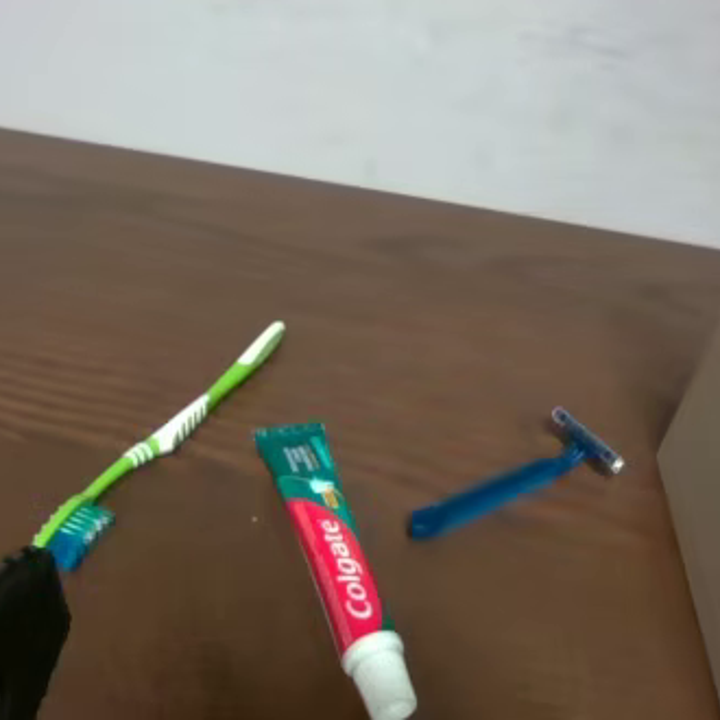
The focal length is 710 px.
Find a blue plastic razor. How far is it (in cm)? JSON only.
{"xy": [496, 492], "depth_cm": 32.6}
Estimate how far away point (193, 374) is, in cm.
37.6
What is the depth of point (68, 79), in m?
0.585
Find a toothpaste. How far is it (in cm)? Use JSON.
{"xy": [293, 446], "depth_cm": 32.4}
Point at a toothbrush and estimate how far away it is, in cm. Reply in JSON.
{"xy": [79, 522], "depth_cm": 27.7}
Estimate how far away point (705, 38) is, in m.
0.516
